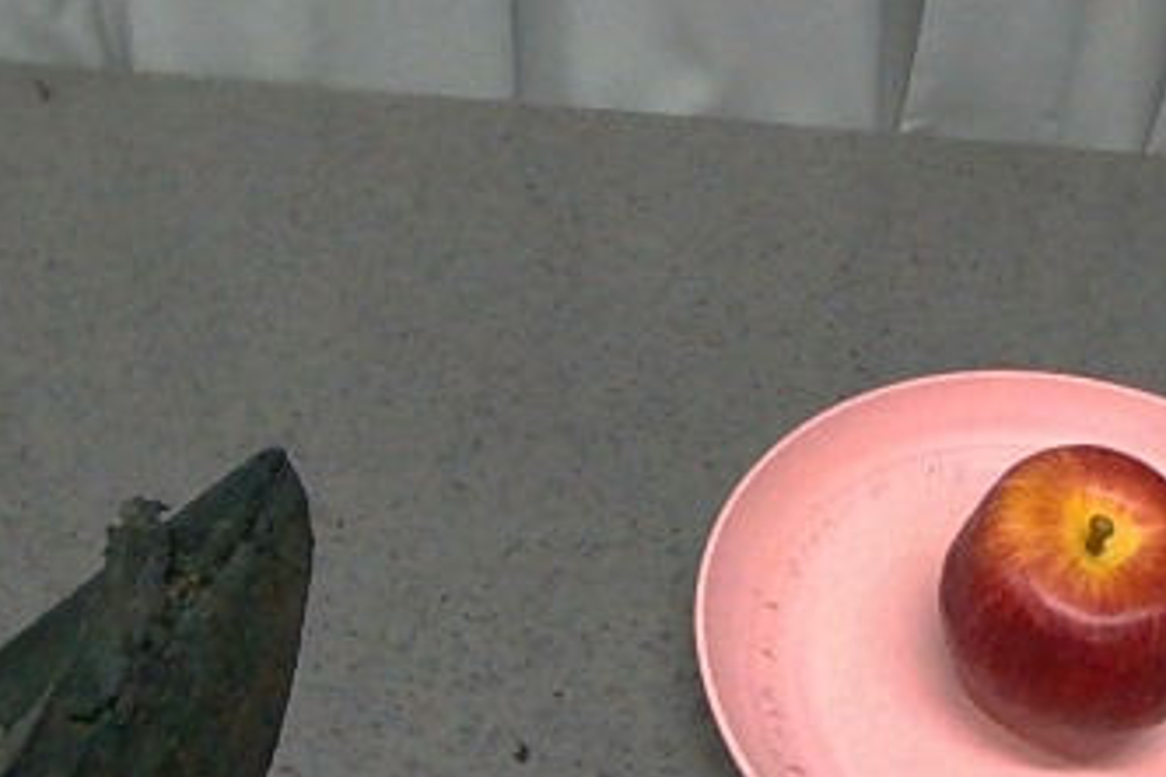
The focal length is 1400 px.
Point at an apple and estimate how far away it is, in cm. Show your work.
Pixel: (1080, 596)
Opposite edges: (1001, 725), (1164, 480)
Apparent size = √((1164 − 1001)² + (725 − 480)²) = 294 px
True size ≈ 8.3 cm
Depth = focal length × true size / apparent size = 1400 × 8.3 / 294 = 39.5 cm
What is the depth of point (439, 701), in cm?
42.1
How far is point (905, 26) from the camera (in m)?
0.70
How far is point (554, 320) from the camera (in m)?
0.58
